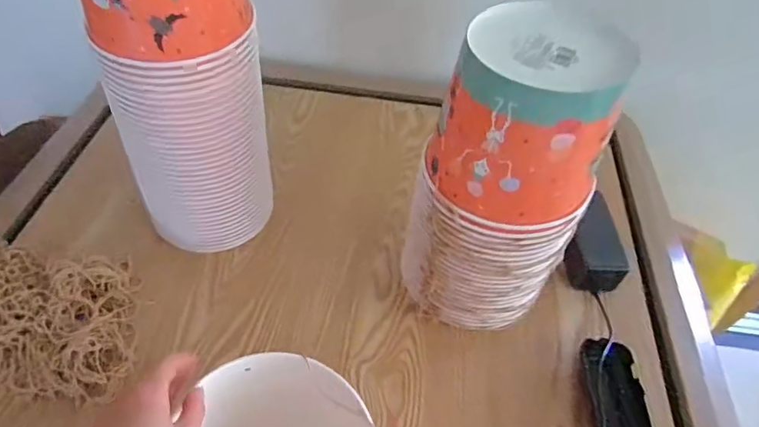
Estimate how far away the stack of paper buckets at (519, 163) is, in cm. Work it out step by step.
Edges: (567, 10), (453, 326)
Actual span ~ 33.2 cm
Span in the image = sqrt((567 - 453)**2 + (326 - 10)**2) = 336 px
Focal length ~ 510 px
Distance = focal length * actual span / span in the image = 510 * 33.2 / 336 = 50.4 cm
